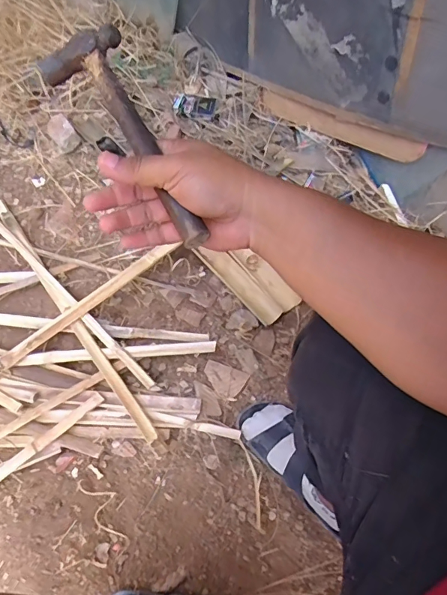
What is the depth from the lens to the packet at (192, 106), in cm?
107.4
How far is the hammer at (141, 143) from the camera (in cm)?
35.6
